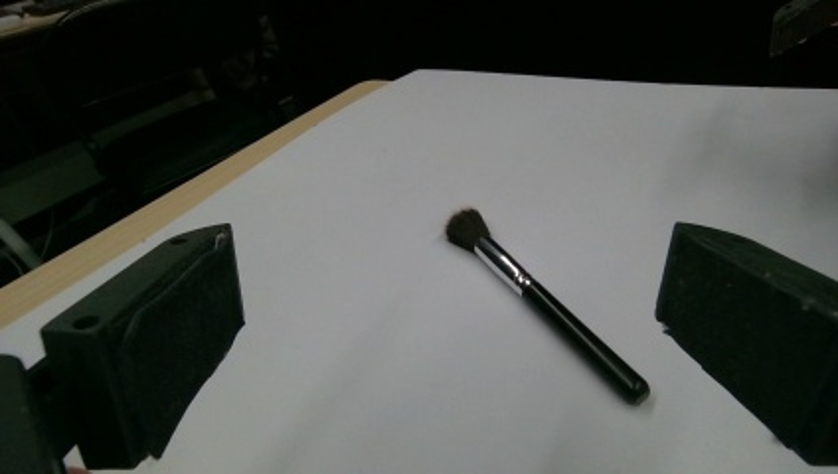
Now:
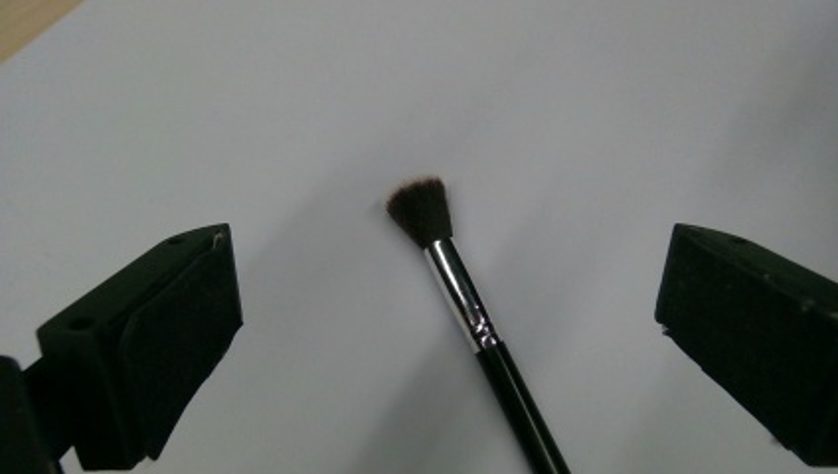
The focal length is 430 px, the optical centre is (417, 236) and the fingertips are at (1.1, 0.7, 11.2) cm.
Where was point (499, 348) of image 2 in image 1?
[535, 285]
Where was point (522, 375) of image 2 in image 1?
[561, 302]
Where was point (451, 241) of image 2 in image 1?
[490, 237]
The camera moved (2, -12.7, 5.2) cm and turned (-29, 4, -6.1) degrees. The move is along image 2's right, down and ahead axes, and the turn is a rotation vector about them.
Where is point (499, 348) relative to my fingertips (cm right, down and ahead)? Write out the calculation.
In image 1: (535, 285)
Lens distortion: small
Corrected for the turn = (535, 285) rotated by (29, -4, 6.1) degrees = (516, 71)
Parallax in y = 71 − 348 = -277 px
Pixels from centre = 71 − 236 = -165 px
Depth = (focal length × move down − pixels from centre × move ahead) ÷ parallax = (430 × (-12.7) − (-165) × 5.2) ÷ (-277) = (-5461 − (-858)) ÷ (-277) = -4603 ÷ (-277) = 16.6 cm
Right of the camera = (x − centre x) × depth ÷ focal length = (499 − 417) × 16.6 ÷ 430 = 3.2 cm
Down from the camera = (y − centre y) × depth ÷ focal length = (348 − 236) × 16.6 ÷ 430 = 4.3 cm
Offset = (right, down, depth) − fingertips = (3.2, 4.3, 16.6) − (1.1, 0.7, 11.2) = (2.1, 3.6, 5.4) cm
Between the fingers? no
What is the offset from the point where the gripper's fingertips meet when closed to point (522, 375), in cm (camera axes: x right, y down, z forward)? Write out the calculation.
In image 1: (561, 302)
Lens distortion: small
Corrected for the turn = (561, 302) rotated by (29, -4, 6.1) degrees = (537, 93)
Parallax in y = 93 − 375 = -282 px
Pixels from centre = 93 − 236 = -143 px
Depth = (focal length × move down − pixels from centre × move ahead) ÷ parallax = (430 × (-12.7) − (-143) × 5.2) ÷ (-282) = (-5461 − (-743.6)) ÷ (-282) = -4717.4 ÷ (-282) = 16.7 cm
Right of the camera = (x − centre x) × depth ÷ focal length = (522 − 417) × 16.7 ÷ 430 = 4.1 cm
Down from the camera = (y − centre y) × depth ÷ focal length = (375 − 236) × 16.7 ÷ 430 = 5.4 cm
Offset = (right, down, depth) − fingertips = (4.1, 5.4, 16.7) − (1.1, 0.7, 11.2) = (3.0, 4.7, 5.5) cm
Between the fingers? no
